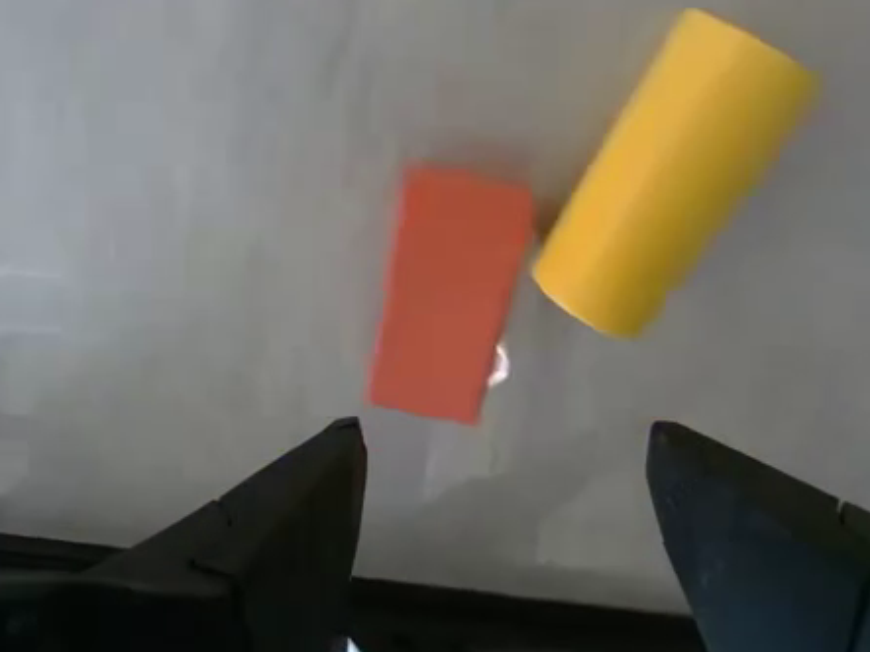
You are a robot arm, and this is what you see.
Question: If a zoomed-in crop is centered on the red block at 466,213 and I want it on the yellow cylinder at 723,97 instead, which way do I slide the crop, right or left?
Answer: right

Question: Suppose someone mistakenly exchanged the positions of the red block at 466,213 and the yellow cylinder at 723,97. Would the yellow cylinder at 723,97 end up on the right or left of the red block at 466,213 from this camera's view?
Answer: left

